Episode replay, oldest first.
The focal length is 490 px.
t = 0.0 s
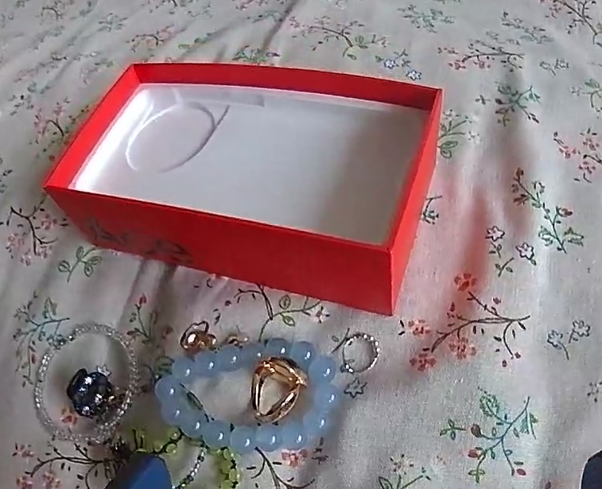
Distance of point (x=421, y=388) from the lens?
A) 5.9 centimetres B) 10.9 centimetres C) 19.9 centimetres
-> C
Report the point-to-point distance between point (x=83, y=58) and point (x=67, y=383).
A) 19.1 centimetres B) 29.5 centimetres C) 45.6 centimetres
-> B
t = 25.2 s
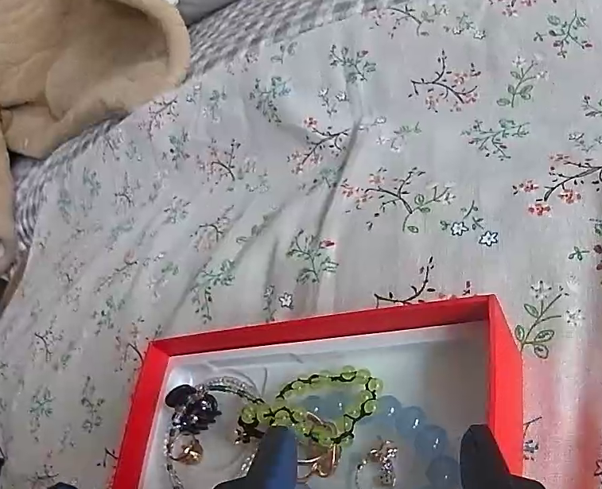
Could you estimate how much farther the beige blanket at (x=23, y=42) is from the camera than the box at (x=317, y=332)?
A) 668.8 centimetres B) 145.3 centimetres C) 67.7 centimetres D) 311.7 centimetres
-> C
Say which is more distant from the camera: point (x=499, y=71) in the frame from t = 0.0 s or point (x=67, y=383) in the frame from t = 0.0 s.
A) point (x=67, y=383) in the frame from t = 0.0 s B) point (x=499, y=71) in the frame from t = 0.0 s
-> B
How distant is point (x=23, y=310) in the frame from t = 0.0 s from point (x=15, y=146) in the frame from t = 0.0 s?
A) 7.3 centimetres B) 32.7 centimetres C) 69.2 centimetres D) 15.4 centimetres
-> D
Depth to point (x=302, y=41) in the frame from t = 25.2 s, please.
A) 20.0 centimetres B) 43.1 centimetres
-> B
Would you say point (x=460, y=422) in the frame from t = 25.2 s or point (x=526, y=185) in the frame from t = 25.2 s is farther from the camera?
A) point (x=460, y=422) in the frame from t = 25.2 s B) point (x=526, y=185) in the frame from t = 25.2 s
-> B
